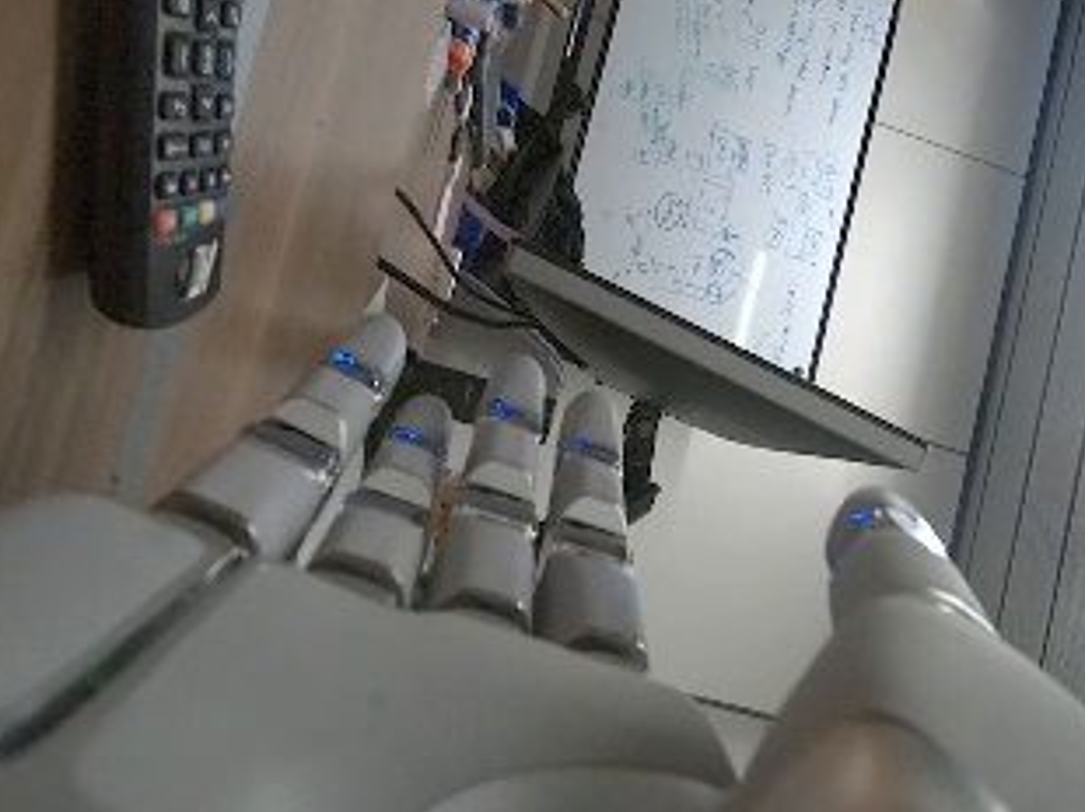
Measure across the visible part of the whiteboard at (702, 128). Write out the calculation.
Actual size ≈ 75.4 cm
Opposite edges: (596, 102), (860, 168)
Size in the image = √((860 - 596)² + (168 - 102)²) = 272 px
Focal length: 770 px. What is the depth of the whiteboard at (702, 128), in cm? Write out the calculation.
Distance from the camera = focal length · actual size / size in the image = 770 · 75.4 / 272 = 213.4 cm
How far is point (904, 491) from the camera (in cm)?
238.2
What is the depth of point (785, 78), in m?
2.132
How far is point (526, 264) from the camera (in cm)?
58.7
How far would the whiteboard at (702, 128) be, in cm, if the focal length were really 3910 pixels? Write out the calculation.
Distance from the camera = focal length · actual size / size in the image = 3910 · 75.4 / 272 = 1083.9 cm
